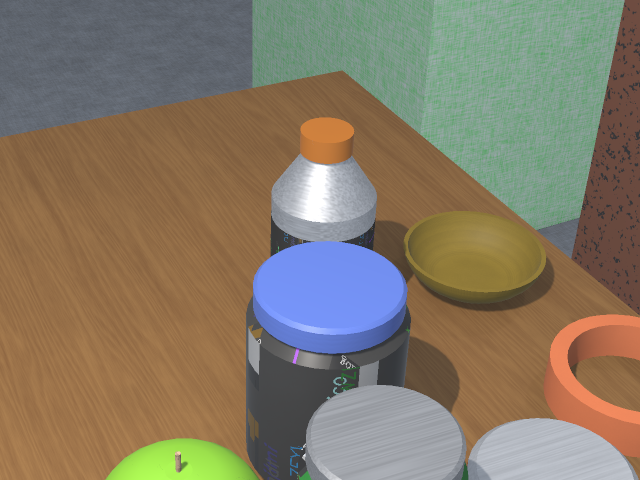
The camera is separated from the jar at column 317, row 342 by 0.495 m.
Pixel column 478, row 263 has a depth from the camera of 0.729 m.
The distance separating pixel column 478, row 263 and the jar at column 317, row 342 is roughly 0.260 m.
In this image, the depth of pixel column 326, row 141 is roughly 0.589 m.
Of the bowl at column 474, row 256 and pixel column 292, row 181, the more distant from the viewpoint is the bowl at column 474, row 256.
